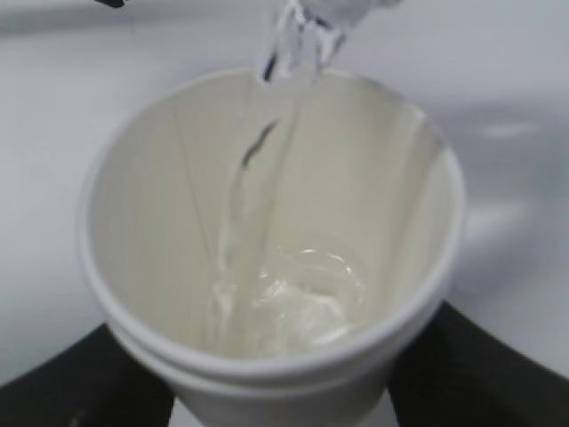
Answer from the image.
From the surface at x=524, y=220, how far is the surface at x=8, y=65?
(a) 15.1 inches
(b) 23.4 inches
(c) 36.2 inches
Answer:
(a) 15.1 inches
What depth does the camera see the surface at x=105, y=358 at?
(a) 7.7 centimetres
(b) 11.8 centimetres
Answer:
(a) 7.7 centimetres
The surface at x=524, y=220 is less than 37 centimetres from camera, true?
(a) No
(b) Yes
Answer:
(b) Yes
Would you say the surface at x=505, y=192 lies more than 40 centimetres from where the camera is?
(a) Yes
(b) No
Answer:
(b) No
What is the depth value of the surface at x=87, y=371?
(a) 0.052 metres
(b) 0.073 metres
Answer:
(b) 0.073 metres
